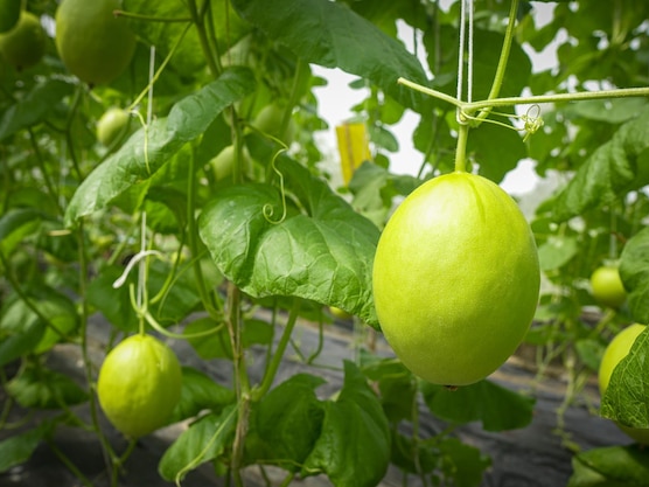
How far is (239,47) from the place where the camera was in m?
1.17

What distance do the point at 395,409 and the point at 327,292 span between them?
2.74 feet

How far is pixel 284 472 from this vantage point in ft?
5.09

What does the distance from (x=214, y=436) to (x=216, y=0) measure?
2.44ft

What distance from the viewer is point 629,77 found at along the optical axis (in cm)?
133

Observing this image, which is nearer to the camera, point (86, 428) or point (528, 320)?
point (528, 320)

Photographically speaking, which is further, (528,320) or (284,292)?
(284,292)

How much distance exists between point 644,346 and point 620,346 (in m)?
0.32

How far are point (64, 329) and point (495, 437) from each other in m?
1.40

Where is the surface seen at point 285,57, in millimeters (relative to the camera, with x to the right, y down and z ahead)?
(-99, -471, 1277)

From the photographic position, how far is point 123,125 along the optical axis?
1431mm

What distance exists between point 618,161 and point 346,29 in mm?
440

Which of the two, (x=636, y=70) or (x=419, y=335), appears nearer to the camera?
(x=419, y=335)

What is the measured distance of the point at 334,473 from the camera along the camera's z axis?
0.73m

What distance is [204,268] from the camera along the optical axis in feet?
3.46

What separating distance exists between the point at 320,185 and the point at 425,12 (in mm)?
561

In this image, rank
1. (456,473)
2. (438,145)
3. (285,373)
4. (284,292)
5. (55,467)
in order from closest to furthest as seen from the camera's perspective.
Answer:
(284,292) < (438,145) < (456,473) < (55,467) < (285,373)

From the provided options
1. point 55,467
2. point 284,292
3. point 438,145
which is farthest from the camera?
point 55,467

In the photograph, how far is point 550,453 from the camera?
5.20ft

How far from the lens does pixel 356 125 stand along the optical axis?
151 centimetres

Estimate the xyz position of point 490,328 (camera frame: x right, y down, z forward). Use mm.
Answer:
(124, 63, 370)

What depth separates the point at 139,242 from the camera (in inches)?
57.6

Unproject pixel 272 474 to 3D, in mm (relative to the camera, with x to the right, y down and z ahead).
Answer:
(-157, 699, 1524)
